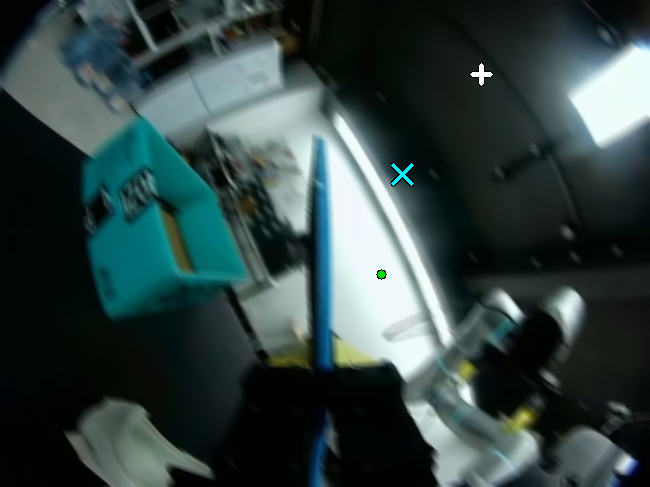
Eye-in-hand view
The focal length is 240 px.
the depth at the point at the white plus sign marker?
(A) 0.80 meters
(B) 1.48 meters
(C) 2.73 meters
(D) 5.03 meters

(B) 1.48 meters

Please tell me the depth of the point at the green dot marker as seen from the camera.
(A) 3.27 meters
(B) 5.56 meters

(A) 3.27 meters

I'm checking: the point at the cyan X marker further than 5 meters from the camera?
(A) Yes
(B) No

(B) No

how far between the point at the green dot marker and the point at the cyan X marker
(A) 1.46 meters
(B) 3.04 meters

(A) 1.46 meters

